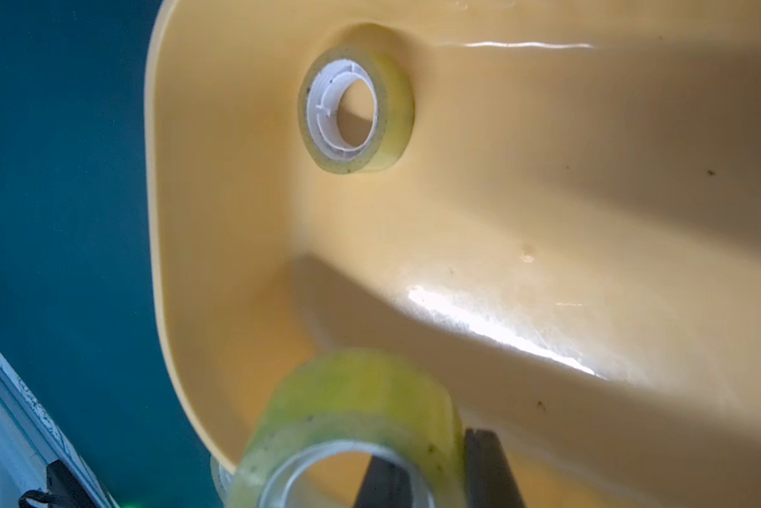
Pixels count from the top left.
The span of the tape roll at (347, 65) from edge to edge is 44 millimetres.
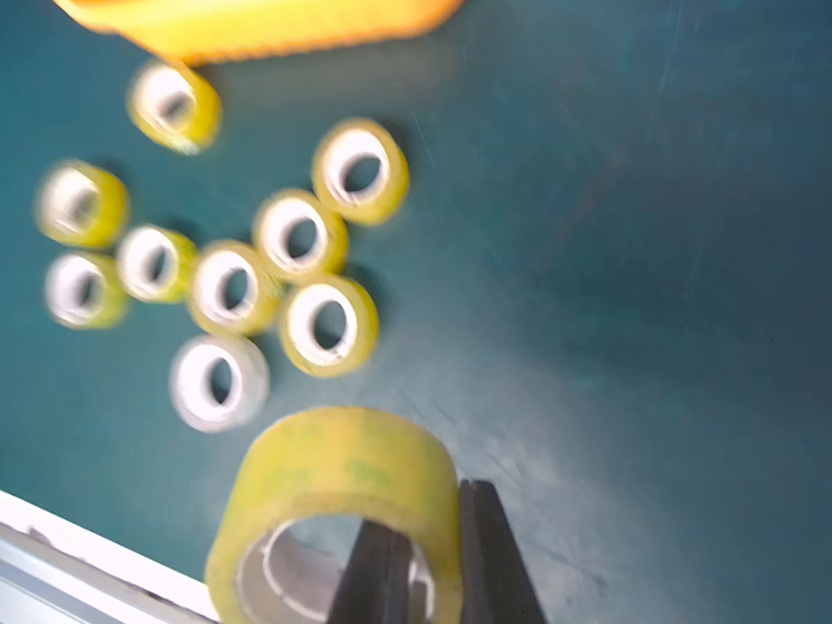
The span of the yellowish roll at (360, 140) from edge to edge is 56 millimetres.
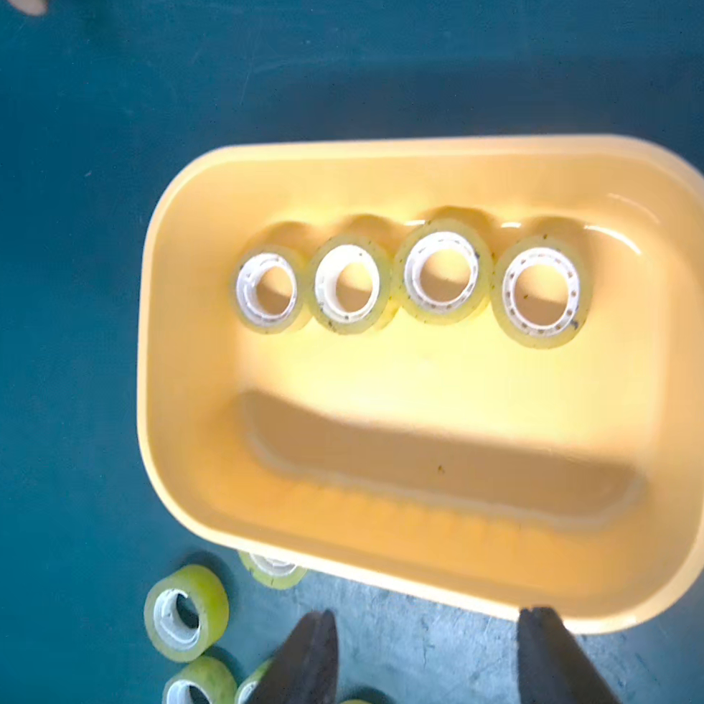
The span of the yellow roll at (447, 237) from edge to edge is 47 millimetres.
